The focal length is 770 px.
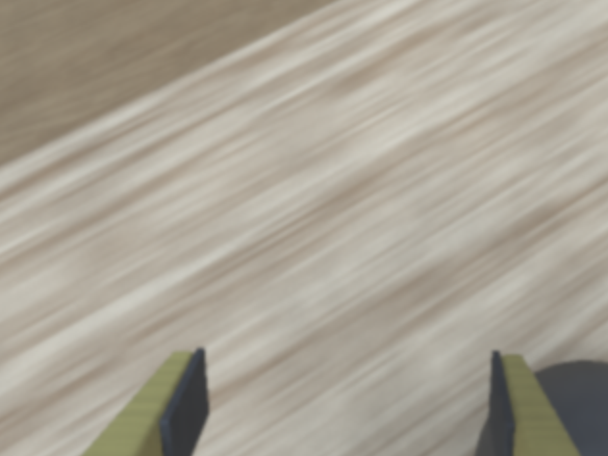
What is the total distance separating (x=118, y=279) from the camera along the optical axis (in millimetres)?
264

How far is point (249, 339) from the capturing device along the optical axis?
258mm

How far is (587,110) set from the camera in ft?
0.91

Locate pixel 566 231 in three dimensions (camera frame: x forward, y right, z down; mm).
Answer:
(266, 93, 2)

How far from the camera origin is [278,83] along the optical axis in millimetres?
282

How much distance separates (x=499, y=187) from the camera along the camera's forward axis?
27.1 cm

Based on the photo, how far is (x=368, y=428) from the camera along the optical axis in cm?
25.0

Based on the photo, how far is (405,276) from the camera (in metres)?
0.26

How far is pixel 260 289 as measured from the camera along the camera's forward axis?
0.26m

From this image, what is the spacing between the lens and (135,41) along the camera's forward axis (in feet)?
4.29
